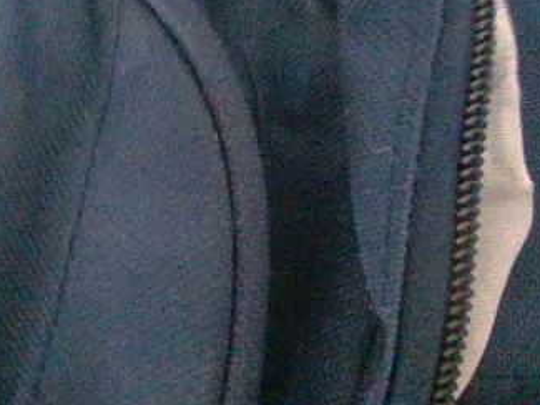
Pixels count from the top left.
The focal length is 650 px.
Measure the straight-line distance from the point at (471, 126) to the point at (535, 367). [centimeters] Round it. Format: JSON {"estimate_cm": 5}
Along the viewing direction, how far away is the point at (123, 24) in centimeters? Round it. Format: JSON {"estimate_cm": 9}
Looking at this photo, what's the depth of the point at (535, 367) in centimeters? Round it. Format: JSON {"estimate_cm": 11}
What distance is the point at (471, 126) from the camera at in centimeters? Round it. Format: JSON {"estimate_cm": 7}
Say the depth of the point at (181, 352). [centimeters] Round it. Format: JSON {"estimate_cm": 9}
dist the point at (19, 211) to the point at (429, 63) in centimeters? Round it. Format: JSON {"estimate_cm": 6}
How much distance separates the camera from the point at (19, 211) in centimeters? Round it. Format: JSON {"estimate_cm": 9}
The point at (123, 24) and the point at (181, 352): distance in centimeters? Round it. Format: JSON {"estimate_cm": 5}
